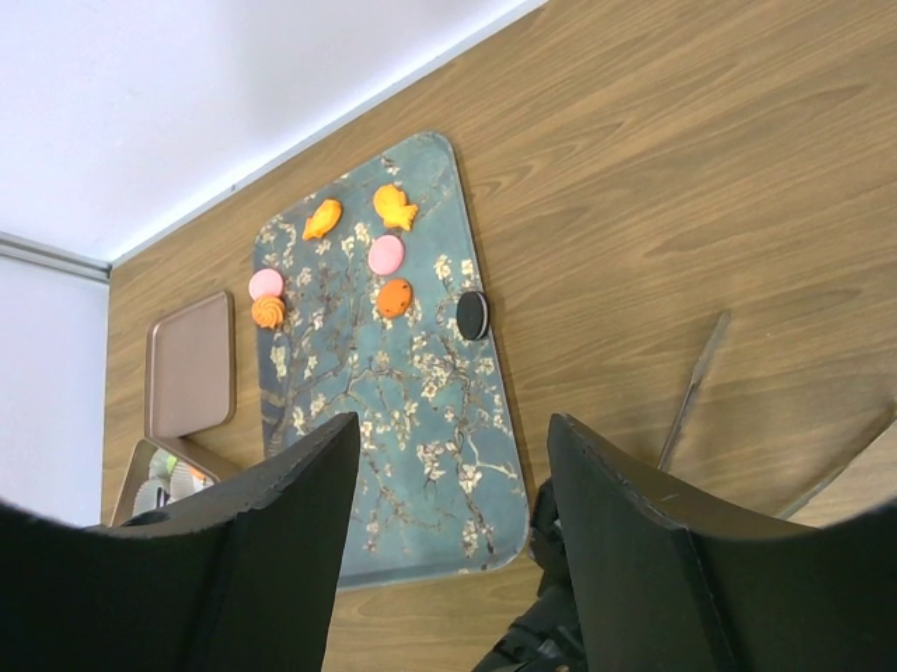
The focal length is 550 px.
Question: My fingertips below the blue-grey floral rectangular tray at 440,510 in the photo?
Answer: Nope.

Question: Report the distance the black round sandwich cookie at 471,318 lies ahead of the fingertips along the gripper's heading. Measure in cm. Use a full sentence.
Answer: The gripper's remaining advance to be level with the black round sandwich cookie at 471,318 is 25 centimetres.

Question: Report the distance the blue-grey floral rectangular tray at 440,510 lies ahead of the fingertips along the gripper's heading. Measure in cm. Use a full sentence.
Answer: The gripper's remaining advance to be level with the blue-grey floral rectangular tray at 440,510 is 12 centimetres.

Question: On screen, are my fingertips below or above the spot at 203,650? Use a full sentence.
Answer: The fingertips appear above the spot at 203,650 in the picture.

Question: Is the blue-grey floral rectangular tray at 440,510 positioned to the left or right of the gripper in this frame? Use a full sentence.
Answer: The side of the gripper that the blue-grey floral rectangular tray at 440,510 is on is the left.

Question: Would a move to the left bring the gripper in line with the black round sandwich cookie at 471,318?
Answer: nope

